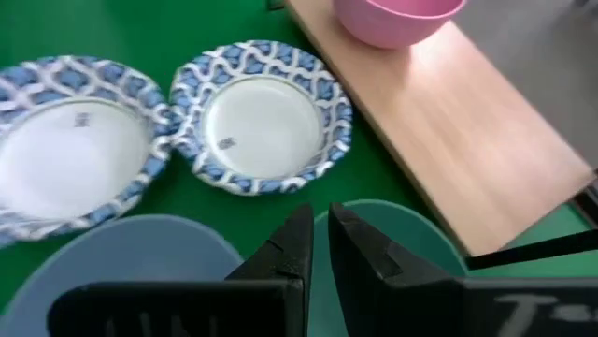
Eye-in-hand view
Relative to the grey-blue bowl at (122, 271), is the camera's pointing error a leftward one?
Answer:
no
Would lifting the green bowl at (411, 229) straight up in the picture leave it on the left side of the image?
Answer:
no
